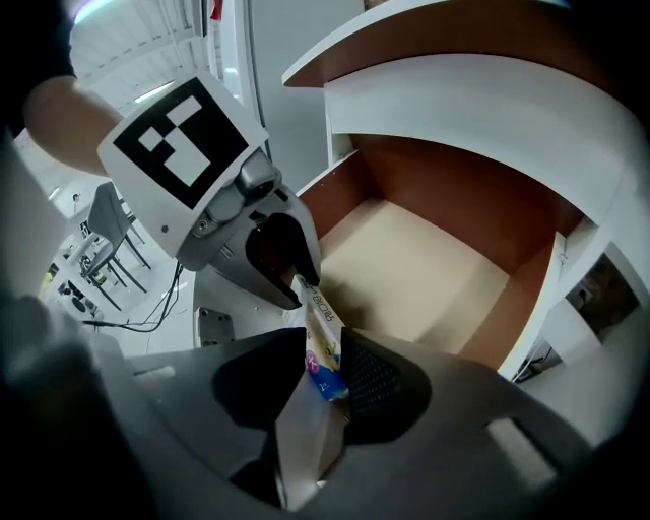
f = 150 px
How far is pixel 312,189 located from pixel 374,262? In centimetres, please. 15.0cm
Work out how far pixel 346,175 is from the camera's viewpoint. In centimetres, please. 24.7cm
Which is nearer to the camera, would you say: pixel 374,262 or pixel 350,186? pixel 374,262
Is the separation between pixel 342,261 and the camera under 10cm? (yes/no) no
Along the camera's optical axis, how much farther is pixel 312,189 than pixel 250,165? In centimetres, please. 14.8cm
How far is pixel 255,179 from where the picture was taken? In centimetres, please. 8.5cm
